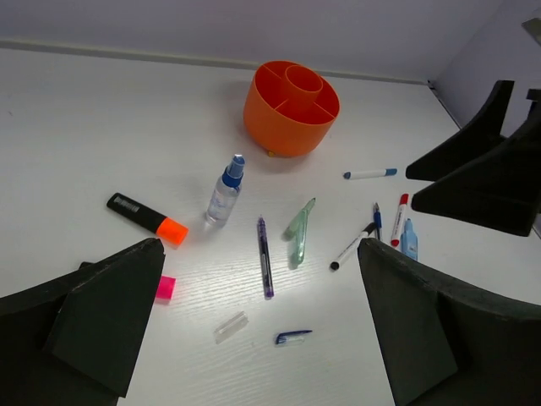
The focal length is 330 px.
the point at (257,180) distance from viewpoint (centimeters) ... 51.9
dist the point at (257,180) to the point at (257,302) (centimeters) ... 19.2
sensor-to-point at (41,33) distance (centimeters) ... 53.4
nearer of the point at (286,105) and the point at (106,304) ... point at (106,304)
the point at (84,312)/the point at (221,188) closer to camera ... point at (84,312)
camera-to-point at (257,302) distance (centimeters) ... 41.3
